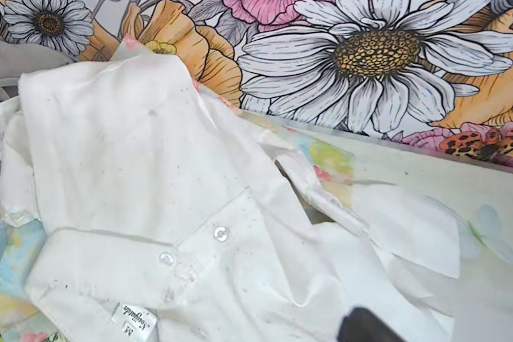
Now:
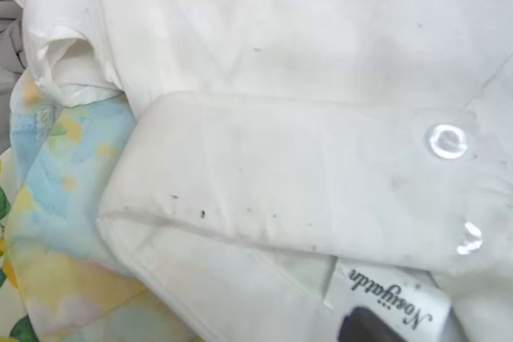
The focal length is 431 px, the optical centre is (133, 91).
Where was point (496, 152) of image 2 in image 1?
[186, 264]
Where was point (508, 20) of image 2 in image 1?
[211, 202]
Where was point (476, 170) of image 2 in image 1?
[177, 269]
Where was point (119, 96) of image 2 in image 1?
[40, 224]
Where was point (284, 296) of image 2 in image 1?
[94, 317]
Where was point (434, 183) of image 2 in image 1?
[154, 278]
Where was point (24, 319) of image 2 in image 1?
out of view
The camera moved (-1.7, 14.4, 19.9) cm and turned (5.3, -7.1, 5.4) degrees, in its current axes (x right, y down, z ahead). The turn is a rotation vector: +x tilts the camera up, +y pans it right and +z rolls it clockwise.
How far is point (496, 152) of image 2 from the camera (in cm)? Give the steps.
In image 1: (186, 264)
Lens distortion: small, but non-square pixels can throw off triangulation
Depth by eye ≈ 14.2 cm
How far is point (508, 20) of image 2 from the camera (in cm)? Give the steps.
In image 1: (211, 202)
Lens distortion: small, but non-square pixels can throw off triangulation
Depth by eye ≈ 16.5 cm
